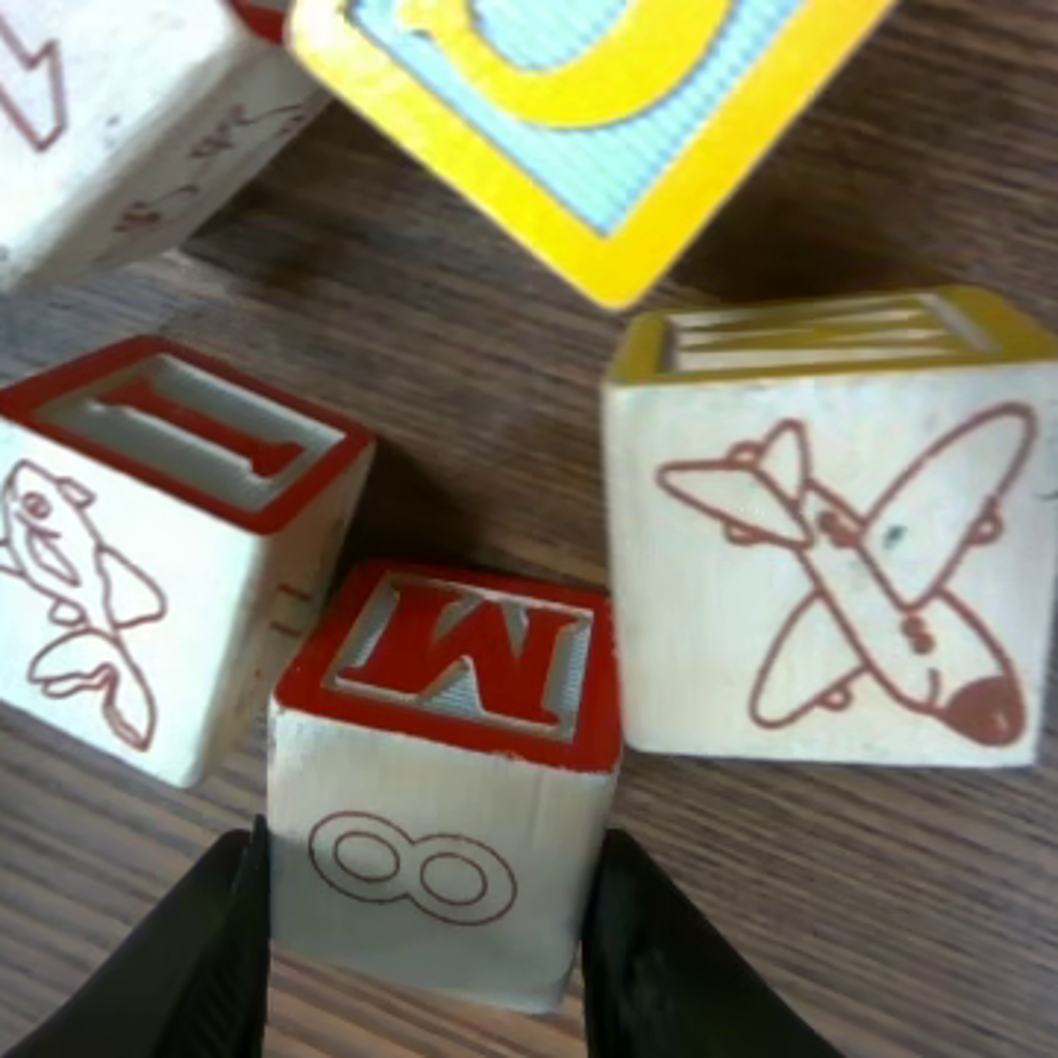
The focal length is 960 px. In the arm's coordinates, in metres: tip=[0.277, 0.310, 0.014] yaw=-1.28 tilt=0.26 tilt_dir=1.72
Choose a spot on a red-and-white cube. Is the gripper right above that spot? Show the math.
Red-and-white cube: at (448, 715)
Spot straight below the gripper: (426, 876)
Offset right in the image ≈ 0.002 m
Offset up in the image ≈ 0.021 m
Image right, in the arm's axes = (cos(yaw), sin(yaw)) = (cos(-1.28), sin(-1.28)) = (0.287, -0.958)
Image up, in the arm's axes = (-sin(yaw), cos(yaw)) = (0.958, 0.287)
Move = offset right × image right + offset up × image up = 0.002 × (0.287, -0.958) + 0.021 × (0.958, 0.287) = (0.021, 0.004) m
Target = tip + move = (0.277, 0.310) + (0.021, 0.004) = (0.298, 0.314) m
Length of the move = √(0.021² + 0.004²) = 0.021 m
Lined up (within 0.02 m)? 0.021 ≥ 0.02, so no
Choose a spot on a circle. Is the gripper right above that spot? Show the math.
Circle: at (459, 880)
Spot straight below the gripper: (426, 876)
Offset right in the image ≈ 0.005 m
Offset up in the image ≈ 0.007 m
Image right, in the arm's axes = (cos(yaw), sin(yaw)) = (cos(-1.28), sin(-1.28)) = (0.287, -0.958)
Image up, in the arm's axes = (-sin(yaw), cos(yaw)) = (0.958, 0.287)
Move = offset right × image right + offset up × image up = 0.005 × (0.287, -0.958) + 0.007 × (0.958, 0.287) = (0.008, -0.003) m
Target = tip + move = (0.277, 0.310) + (0.008, -0.003) = (0.285, 0.307) m
Length of the move = √(0.008² + (-0.003)²) = 0.009 m
Lined up (within 0.02 m)? 0.009 < 0.02, so yes
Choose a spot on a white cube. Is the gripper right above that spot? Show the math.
White cube: at (839, 430)
Spot straight below the gripper: (426, 876)
Offset right in the image ≈ 0.030 m
Offset up in the image ≈ 0.051 m
Image right, in the arm's axes = (cos(yaw), sin(yaw)) = (cos(-1.28), sin(-1.28)) = (0.287, -0.958)
Image up, in the arm's axes = (-sin(yaw), cos(yaw)) = (0.958, 0.287)
Move = offset right × image right + offset up × image up = 0.030 × (0.287, -0.958) + 0.051 × (0.958, 0.287) = (0.057, -0.014) m
Target = tip + move = (0.277, 0.310) + (0.057, -0.014) = (0.334, 0.296) m
Length of the move = √(0.057² + (-0.014)²) = 0.059 m
Lined up (within 0.02 m)? 0.059 ≥ 0.02, so no
